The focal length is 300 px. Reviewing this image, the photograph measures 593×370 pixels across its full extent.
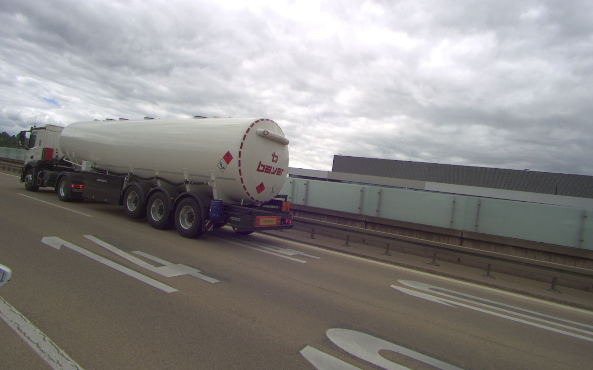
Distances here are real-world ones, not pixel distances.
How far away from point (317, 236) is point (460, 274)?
492cm

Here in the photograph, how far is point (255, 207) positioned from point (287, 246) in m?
1.81

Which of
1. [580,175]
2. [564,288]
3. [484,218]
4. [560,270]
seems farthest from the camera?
[580,175]

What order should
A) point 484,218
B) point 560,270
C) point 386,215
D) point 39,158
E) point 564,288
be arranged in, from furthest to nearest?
point 39,158
point 386,215
point 484,218
point 564,288
point 560,270

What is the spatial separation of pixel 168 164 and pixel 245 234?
3169 millimetres

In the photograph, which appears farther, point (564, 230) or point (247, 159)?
point (564, 230)

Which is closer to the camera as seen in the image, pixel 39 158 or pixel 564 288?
pixel 564 288

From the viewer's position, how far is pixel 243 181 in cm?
743

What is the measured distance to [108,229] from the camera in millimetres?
7750

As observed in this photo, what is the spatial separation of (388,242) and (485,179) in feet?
209

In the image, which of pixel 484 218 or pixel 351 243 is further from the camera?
pixel 351 243

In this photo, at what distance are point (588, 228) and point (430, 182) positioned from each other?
2136 inches

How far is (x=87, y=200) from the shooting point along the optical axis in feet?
37.9

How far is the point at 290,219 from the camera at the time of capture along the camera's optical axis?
821cm

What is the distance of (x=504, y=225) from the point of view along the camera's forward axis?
28.5 ft

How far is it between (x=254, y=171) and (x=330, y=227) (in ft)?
12.8

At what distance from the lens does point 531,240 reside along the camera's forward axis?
8.35 metres

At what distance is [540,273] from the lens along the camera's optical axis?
7159 millimetres

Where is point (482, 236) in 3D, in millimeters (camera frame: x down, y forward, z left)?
(1221, 8833, -5345)

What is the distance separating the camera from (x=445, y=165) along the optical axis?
2560 inches

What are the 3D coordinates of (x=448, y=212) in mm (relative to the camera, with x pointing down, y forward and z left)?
(581, 9407, -4646)

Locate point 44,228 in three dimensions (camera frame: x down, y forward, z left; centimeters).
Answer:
(78, 687, 572)

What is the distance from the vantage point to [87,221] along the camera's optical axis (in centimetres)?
854
